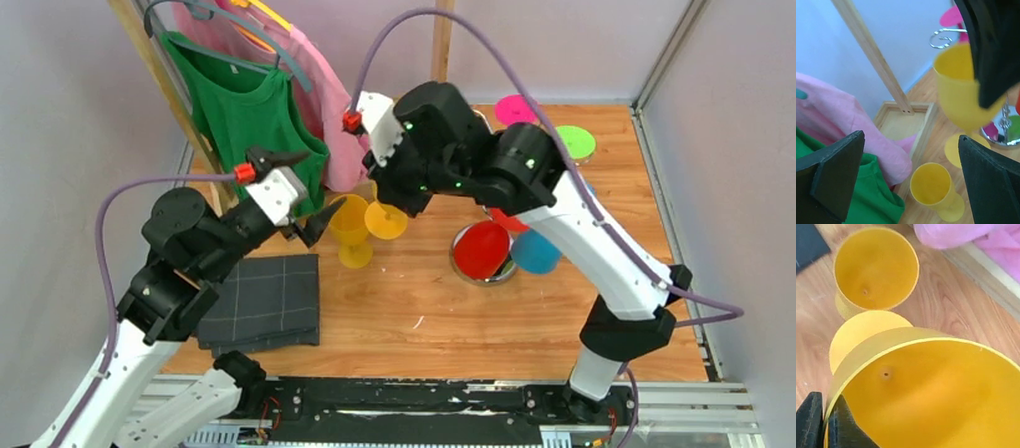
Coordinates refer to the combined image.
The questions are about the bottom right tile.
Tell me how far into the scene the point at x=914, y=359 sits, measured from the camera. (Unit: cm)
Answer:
19 centimeters
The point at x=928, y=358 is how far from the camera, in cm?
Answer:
19 centimeters
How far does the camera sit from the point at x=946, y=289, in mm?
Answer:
542 millimeters
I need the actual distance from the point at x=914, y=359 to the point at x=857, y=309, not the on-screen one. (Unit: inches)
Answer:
7 inches
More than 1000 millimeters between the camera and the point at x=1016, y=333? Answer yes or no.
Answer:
no
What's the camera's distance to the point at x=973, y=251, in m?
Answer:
0.50 meters
